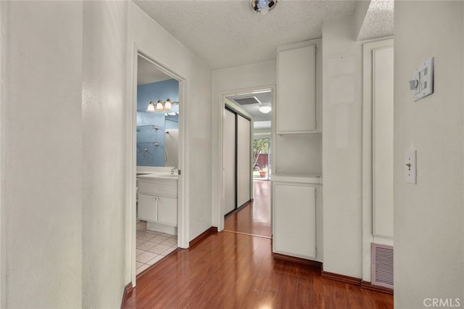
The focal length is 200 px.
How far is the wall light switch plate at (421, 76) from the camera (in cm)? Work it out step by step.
Endpoints: (432, 57), (414, 100)
Physical span ≈ 15.8 cm
Span in pixels = √((432 - 414)² + (100 - 57)²) = 47 px
Depth = focal length × physical span / span in pixels = 200 × 15.8 / 47 = 67.2 cm
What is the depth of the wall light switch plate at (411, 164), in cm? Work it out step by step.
Endpoints: (410, 149), (410, 183)
Physical span ≈ 12.8 cm
Span in pixels = 183 - 149 = 34 px
Depth = focal length × physical span / span in pixels = 200 × 12.8 / 34 = 75.3 cm
